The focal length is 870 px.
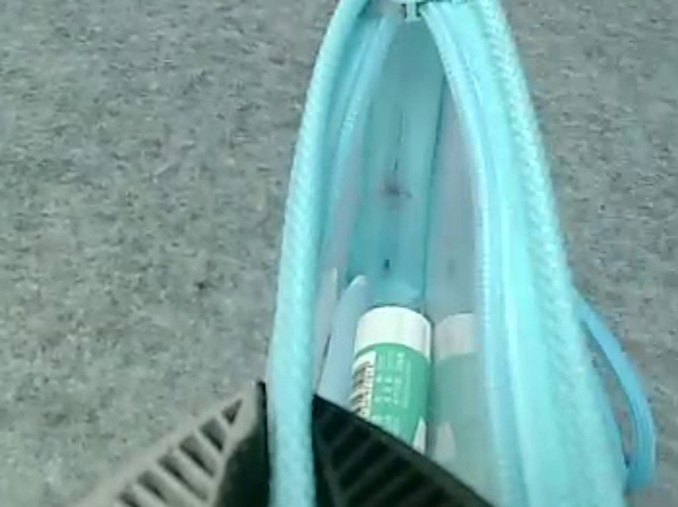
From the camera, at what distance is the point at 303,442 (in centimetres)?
12.8

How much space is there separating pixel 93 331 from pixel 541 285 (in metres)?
0.26

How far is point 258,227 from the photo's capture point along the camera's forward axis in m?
0.40

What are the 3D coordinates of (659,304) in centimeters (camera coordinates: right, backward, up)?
(14.0, -37.8, -2.2)

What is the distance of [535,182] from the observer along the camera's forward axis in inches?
5.82

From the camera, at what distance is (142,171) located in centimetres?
41.7

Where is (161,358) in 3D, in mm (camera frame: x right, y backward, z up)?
(-71, -351, -42)

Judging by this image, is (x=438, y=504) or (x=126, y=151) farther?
(x=126, y=151)

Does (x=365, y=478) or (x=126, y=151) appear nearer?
(x=365, y=478)

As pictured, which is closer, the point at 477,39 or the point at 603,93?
the point at 477,39

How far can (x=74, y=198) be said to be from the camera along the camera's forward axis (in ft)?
1.32

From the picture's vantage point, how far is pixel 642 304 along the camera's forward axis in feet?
1.24

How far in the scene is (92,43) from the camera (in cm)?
47.6

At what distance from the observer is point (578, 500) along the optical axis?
0.388 ft

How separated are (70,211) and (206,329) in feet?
0.29

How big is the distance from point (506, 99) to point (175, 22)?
0.37 meters

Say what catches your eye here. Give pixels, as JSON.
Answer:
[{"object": "green-and-white stick", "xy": [392, 364]}, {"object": "paler stick", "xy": [456, 364]}]

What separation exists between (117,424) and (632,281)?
0.23 metres
